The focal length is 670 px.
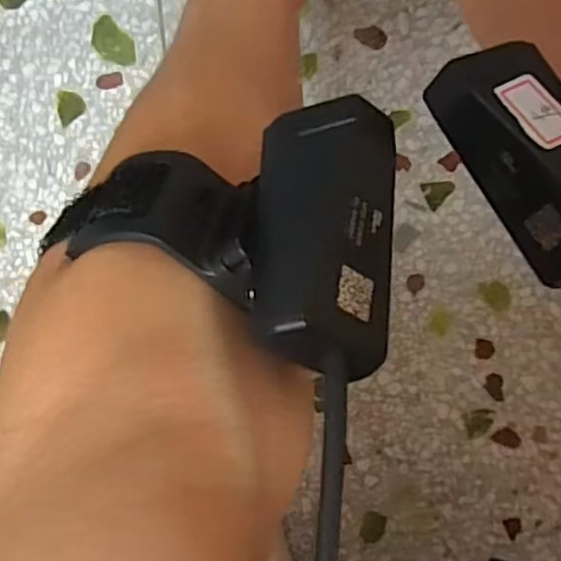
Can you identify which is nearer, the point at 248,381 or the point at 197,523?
the point at 197,523

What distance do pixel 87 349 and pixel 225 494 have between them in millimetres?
49

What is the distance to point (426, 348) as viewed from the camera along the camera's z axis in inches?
21.86

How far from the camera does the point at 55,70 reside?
56.4 centimetres

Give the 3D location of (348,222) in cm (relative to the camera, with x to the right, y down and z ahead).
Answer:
(1.6, -1.4, 16.2)

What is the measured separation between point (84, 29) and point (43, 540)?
0.51 metres

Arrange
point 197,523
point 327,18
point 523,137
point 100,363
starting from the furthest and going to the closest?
point 327,18
point 523,137
point 100,363
point 197,523

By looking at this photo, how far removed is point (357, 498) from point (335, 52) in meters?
0.37

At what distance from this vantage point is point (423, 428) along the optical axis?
1.838ft

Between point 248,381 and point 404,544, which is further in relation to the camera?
point 404,544

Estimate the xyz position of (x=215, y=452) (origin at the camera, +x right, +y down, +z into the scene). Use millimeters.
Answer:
(-15, 38, 153)

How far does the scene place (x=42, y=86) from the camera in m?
0.57

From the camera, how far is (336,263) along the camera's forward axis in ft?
0.51

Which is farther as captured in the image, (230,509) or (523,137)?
(523,137)

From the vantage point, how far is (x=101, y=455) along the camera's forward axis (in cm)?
14.6

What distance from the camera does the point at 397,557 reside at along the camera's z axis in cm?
57.5

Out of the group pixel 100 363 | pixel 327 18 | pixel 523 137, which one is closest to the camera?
pixel 100 363

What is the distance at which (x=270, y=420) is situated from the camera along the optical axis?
0.17 m

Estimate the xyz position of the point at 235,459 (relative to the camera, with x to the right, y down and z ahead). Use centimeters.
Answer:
(-1.1, 4.1, 15.6)

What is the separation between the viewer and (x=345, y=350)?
154mm

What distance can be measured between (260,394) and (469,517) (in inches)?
18.08

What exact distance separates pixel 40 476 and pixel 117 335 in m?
0.04

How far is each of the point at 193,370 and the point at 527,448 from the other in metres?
0.47
